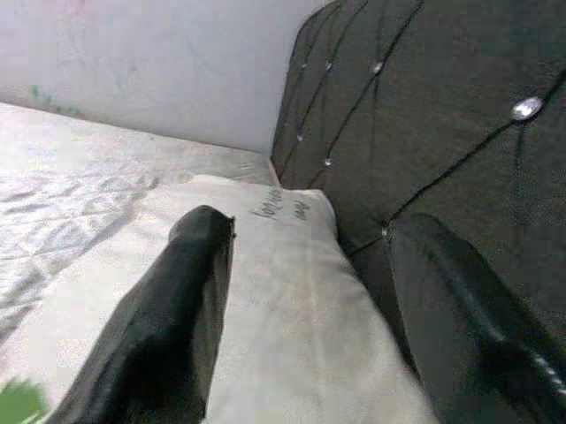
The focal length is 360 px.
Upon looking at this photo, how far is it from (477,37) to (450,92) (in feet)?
0.160

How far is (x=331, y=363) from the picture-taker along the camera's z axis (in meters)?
0.241

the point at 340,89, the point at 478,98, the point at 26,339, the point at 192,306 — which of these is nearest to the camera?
the point at 192,306

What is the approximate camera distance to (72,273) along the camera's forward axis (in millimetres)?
317

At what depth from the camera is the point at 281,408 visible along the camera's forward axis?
0.654 ft

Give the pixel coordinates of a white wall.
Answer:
(133, 63)

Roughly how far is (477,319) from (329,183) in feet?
1.833

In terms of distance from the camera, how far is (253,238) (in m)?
0.361

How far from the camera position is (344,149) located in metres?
0.577

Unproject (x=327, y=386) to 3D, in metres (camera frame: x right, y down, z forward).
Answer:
(0.028, 0.108, 0.222)

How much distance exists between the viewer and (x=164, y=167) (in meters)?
1.026

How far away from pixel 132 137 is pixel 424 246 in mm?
1300

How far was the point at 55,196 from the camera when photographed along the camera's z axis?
2.322 ft

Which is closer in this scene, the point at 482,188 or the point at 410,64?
the point at 482,188

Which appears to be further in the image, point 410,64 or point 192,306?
point 410,64

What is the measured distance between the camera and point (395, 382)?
0.244 meters

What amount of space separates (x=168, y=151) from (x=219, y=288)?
1.181 meters

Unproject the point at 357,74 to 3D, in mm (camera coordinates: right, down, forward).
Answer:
(120, -216, 573)
